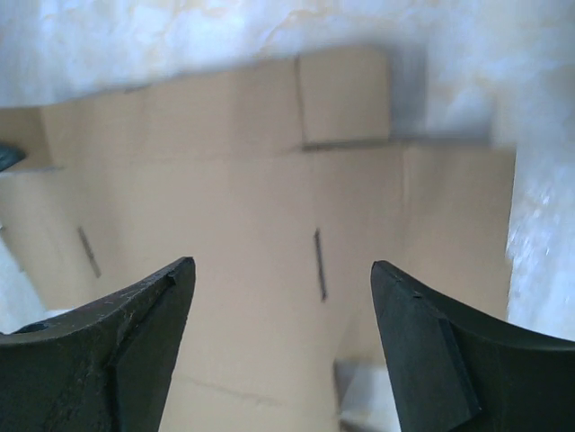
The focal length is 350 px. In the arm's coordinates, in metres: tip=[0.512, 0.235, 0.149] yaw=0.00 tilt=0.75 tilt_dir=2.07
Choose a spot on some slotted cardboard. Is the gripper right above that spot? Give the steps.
Slotted cardboard: pixel (189, 166)
Where the gripper would land: (347, 212)
Gap right in the image ~ -0.137 m
Gap up in the image ~ 0.029 m
Image right, in the arm's axes = (cos(yaw), sin(yaw)) = (cos(0.00), sin(0.00)) = (1.000, 0.000)
Image up, in the arm's axes = (-sin(yaw), cos(yaw)) = (0.000, 1.000)
Move = gap right * image right + gap up * image up = -0.137 * (1.000, 0.000) + 0.029 * (0.000, 1.000) = (-0.137, 0.029) m
New position = tip + move = (0.512, 0.235) + (-0.137, 0.029) = (0.375, 0.264) m
Distance to move = sqrt((-0.137)**2 + 0.029**2) = 0.140 m
Lined up (within 0.02 m)? 0.140 >= 0.02, so no
